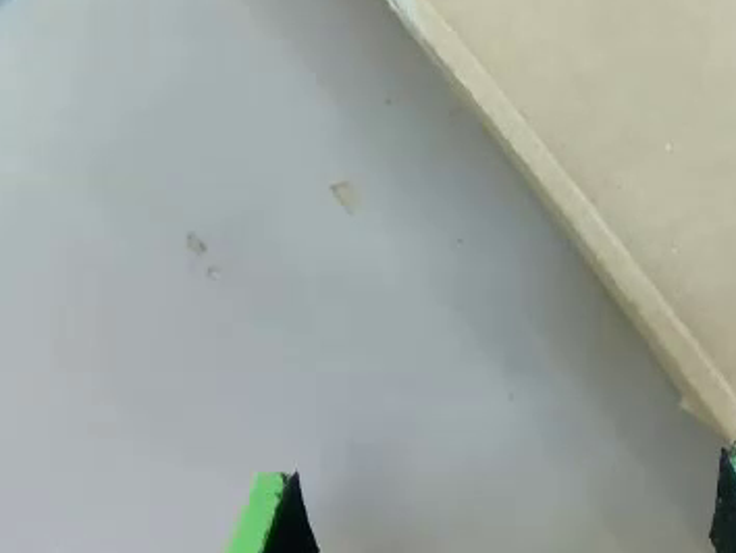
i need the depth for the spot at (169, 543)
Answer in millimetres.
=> 270 millimetres
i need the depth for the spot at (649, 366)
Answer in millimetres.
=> 227 millimetres
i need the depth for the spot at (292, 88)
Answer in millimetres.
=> 271 millimetres
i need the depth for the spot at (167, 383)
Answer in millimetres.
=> 275 millimetres
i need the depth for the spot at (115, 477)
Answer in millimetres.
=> 279 millimetres
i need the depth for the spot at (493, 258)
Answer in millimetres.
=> 244 millimetres
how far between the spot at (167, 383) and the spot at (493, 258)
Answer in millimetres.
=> 129 millimetres
